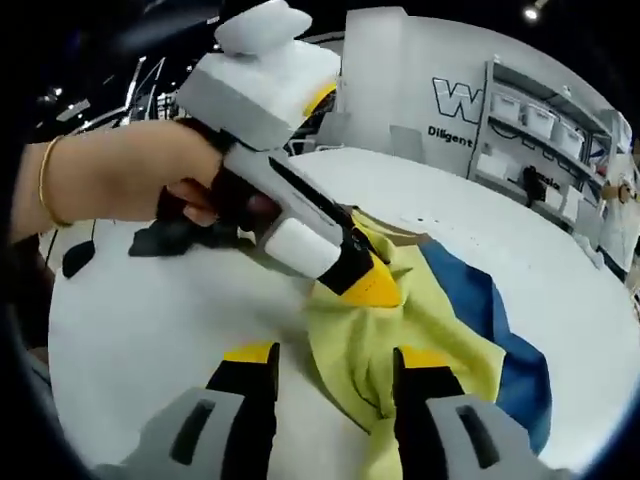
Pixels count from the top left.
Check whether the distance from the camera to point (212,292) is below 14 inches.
Yes.
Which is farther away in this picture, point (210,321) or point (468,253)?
Point (468,253).
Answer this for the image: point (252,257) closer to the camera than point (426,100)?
Yes.
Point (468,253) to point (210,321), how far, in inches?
About 12.8 inches.
